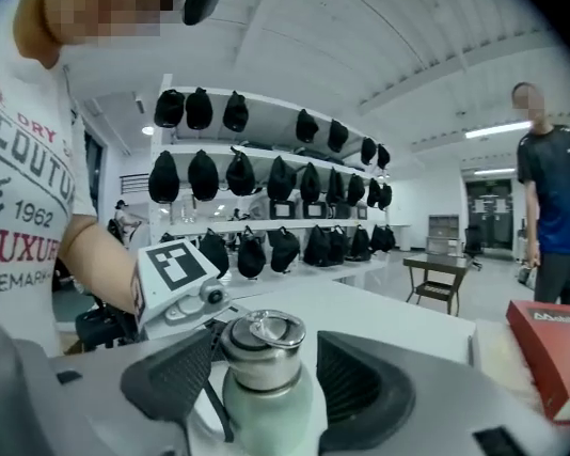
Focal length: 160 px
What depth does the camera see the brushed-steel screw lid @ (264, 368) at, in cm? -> 7.0 centimetres
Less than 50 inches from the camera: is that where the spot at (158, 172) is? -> yes
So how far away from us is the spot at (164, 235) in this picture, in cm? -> 60.9 centimetres
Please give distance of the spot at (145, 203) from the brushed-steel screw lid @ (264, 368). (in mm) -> 6055 millimetres
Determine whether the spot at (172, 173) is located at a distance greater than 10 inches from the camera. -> yes
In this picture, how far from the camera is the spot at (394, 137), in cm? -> 286.1 centimetres
